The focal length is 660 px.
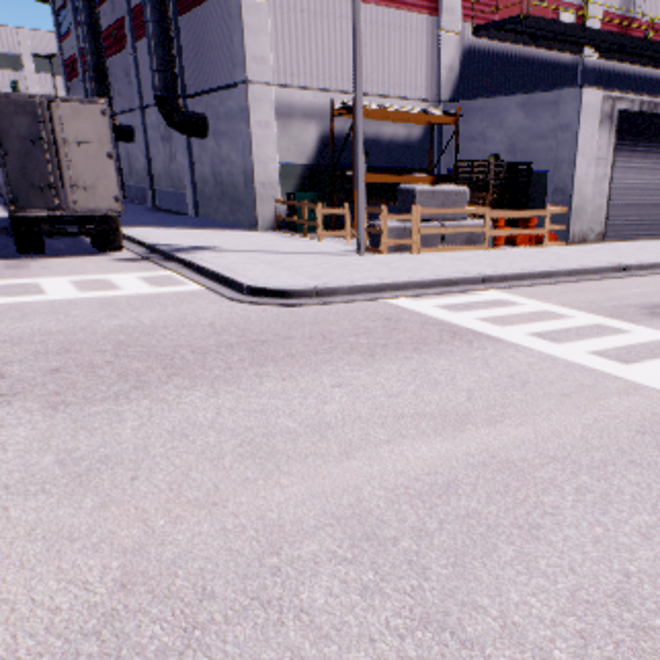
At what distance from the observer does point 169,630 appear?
3.76 metres

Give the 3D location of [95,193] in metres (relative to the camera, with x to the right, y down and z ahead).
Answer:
(-6.11, -3.45, 20.01)

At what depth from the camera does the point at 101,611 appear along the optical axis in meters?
3.99

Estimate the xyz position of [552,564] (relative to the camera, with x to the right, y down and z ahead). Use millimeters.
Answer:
(1509, 1599, 4116)

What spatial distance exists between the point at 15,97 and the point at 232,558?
691 inches

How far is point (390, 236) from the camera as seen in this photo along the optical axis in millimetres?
19527

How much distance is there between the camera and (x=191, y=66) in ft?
101

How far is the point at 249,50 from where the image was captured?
978 inches

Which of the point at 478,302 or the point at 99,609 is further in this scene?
the point at 478,302

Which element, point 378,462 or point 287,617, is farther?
point 378,462

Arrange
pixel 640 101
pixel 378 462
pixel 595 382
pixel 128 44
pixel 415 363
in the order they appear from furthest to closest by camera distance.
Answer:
pixel 128 44
pixel 640 101
pixel 415 363
pixel 595 382
pixel 378 462

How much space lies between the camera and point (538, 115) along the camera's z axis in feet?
76.8

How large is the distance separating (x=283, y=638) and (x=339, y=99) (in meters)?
25.3

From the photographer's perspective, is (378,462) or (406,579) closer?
(406,579)

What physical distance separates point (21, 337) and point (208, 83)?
815 inches

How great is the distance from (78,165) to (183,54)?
547 inches

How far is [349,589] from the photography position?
402cm

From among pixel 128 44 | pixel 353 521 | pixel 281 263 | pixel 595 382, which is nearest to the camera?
pixel 353 521

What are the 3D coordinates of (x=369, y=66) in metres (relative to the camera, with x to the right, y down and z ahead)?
(1.77, -9.76, 27.00)

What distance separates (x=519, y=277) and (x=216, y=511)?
40.7ft

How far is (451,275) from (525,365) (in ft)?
21.6

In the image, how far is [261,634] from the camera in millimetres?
3655

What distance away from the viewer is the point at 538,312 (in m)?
12.5
